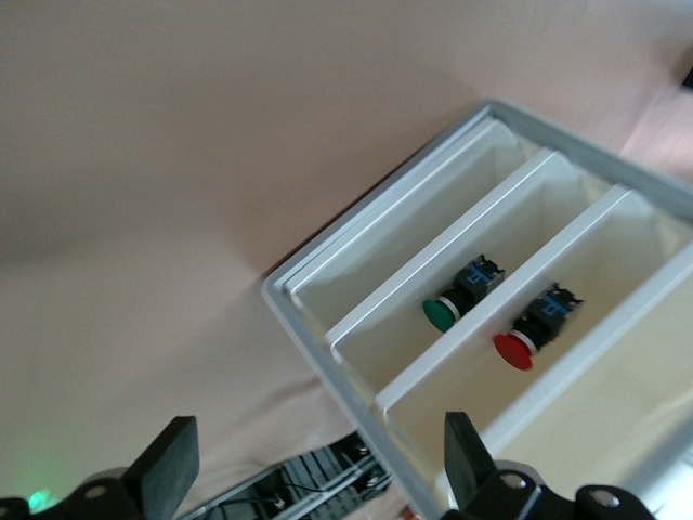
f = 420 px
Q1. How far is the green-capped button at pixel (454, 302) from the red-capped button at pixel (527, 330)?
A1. about 0.067 meters

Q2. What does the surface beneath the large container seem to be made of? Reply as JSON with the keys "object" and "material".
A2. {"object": "surface beneath the container", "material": "wood or wood-look laminate"}

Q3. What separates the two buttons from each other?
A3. A thin, pale divider of the container stands between the two buttons.

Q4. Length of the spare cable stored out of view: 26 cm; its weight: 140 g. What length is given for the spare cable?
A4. 26 cm

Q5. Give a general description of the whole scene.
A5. A pale container split into long compartments sits on a light brown surface, with a red-capped button and a green-capped button lying in separate compartments. Black gripper fingers reach in from the bottom edge, and part of a dark slatted object with wires shows between them. A small green light glows at the lower left.

